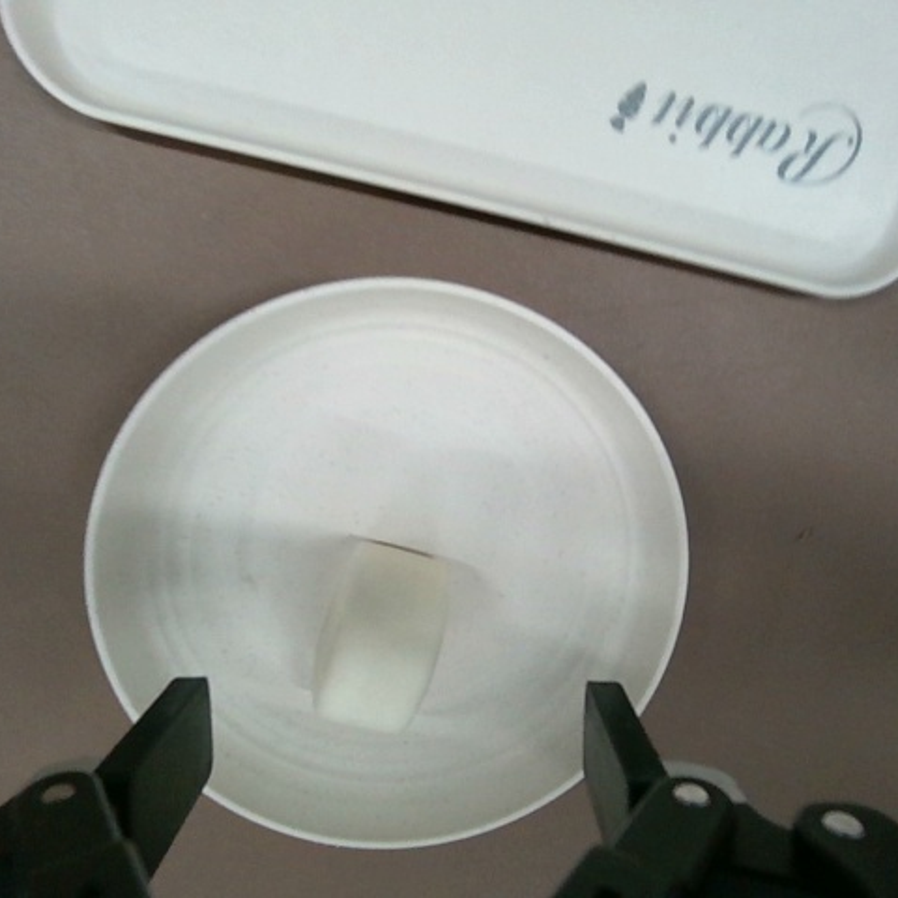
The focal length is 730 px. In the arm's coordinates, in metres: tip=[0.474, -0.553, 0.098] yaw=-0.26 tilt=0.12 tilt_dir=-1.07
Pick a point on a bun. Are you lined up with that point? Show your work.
Bun: at (378, 635)
Spot straight below the gripper: (390, 617)
Error right in the image ≈ -0.004 m
Error up in the image ≈ -0.004 m
Image right, in the arm's axes = (cos(yaw), sin(yaw)) = (cos(-0.26), sin(-0.26)) = (0.966, -0.257)
Image up, in the arm's axes = (-sin(yaw), cos(yaw)) = (0.257, 0.966)
Move = error right * image right + error up * image up = -0.004 * (0.966, -0.257) + (-0.004) * (0.257, 0.966) = (-0.005, -0.003) m
Target = tip + move = (0.474, -0.553) + (-0.005, -0.003) = (0.469, -0.556) m
Distance to move = sqrt((-0.005)^2 + (-0.003)^2) = 0.006 m
Lined up (within 0.02 m)? 0.006 < 0.02, so yes
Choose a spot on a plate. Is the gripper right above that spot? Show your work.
Plate: at (386, 391)
Spot straight below the gripper: (390, 617)
Error right in the image ≈ 0.001 m
Error up in the image ≈ 0.069 m
Image right, in the arm's axes = (cos(yaw), sin(yaw)) = (cos(-0.26), sin(-0.26)) = (0.966, -0.257)
Image up, in the arm's axes = (-sin(yaw), cos(yaw)) = (0.257, 0.966)
Move = error right * image right + error up * image up = 0.001 * (0.966, -0.257) + 0.069 * (0.257, 0.966) = (0.019, 0.066) m
Target = tip + move = (0.474, -0.553) + (0.019, 0.066) = (0.493, -0.487) m
Distance to move = sqrt(0.019^2 + 0.066^2) = 0.069 m
Lined up (within 0.02 m)? 0.069 >= 0.02, so no
